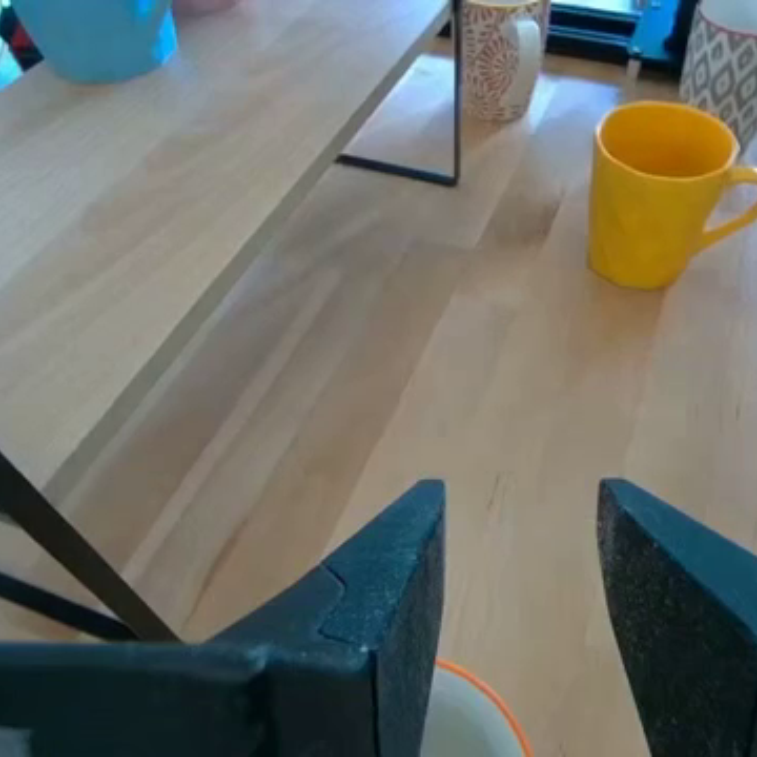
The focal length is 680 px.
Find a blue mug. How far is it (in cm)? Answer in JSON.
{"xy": [106, 41], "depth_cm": 35.7}
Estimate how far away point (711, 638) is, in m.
0.07
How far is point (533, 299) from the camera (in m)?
0.48
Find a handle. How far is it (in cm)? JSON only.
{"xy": [747, 175], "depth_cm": 43.1}
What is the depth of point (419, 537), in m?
0.08
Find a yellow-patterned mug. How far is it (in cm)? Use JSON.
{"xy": [667, 135], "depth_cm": 45.7}
